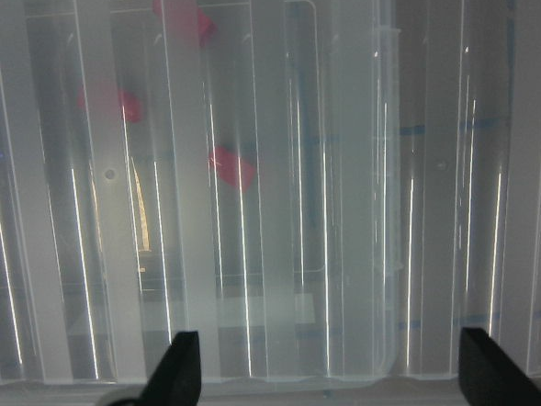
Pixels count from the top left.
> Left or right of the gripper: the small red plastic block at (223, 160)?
left
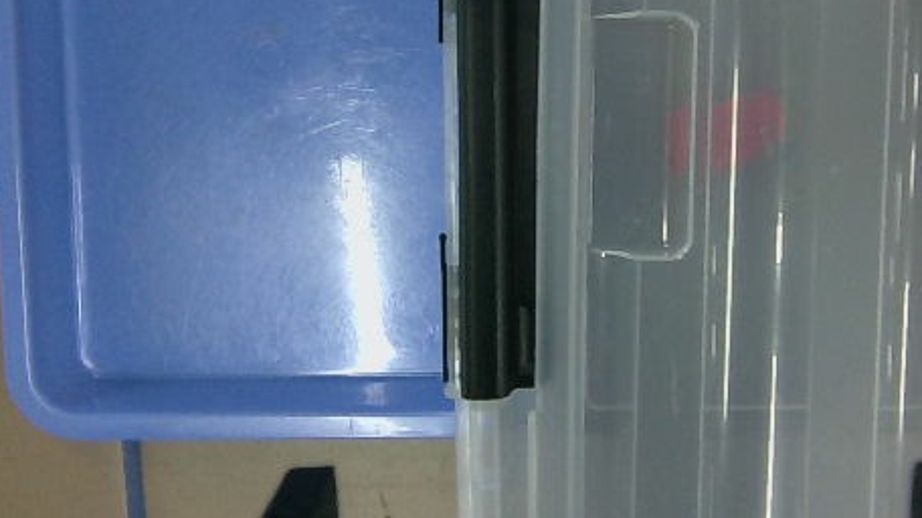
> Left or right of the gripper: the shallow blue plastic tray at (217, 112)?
left
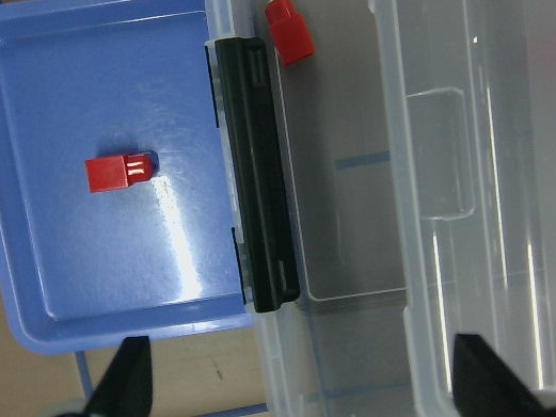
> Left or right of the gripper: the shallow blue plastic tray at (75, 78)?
left
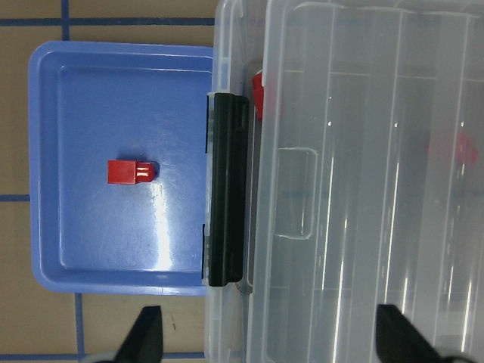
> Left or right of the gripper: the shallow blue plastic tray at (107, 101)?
left
